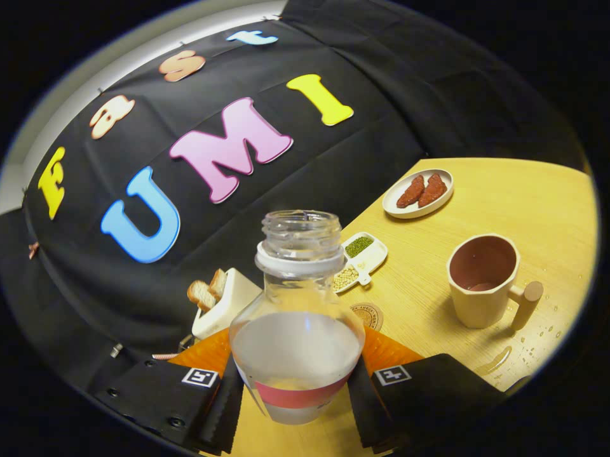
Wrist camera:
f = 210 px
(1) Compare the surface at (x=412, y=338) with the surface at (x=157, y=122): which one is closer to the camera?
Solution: the surface at (x=412, y=338)
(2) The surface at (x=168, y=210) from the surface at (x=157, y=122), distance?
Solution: 0.417 m
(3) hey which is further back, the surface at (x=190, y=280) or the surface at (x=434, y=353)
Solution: the surface at (x=190, y=280)
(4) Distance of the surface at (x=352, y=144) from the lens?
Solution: 0.748 m
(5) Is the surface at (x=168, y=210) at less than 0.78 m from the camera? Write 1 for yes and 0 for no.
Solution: 1
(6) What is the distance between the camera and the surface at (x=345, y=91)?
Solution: 0.720 m
